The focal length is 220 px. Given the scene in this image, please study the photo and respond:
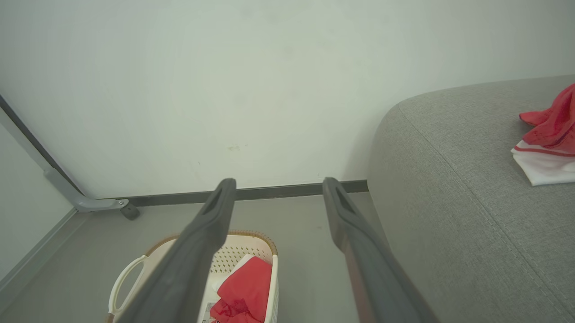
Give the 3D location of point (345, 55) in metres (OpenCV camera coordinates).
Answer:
(0.120, -0.265, 0.462)

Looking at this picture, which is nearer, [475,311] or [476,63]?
[475,311]

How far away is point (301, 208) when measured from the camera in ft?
2.256

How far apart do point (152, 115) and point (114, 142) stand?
0.602 feet

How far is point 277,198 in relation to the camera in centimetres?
73.9

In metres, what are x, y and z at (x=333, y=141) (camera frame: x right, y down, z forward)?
(0.121, -0.101, 0.596)

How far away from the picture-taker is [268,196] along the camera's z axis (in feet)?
2.421

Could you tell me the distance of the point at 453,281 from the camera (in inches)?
9.12

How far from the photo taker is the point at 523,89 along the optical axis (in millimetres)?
327

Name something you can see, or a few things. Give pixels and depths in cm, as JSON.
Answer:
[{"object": "seat", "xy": [449, 189], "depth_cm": 25.9}, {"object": "basket", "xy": [243, 244], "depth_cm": 48.3}]

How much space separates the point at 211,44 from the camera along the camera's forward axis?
469 millimetres

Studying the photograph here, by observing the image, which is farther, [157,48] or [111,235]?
[111,235]

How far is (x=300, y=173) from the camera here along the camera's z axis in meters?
0.674

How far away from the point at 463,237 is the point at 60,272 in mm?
1015

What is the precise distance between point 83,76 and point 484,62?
0.945m

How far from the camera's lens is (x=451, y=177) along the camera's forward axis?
26.4 cm

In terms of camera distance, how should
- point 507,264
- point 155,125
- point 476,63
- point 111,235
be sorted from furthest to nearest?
point 111,235 → point 155,125 → point 476,63 → point 507,264

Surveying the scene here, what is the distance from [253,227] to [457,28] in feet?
2.205
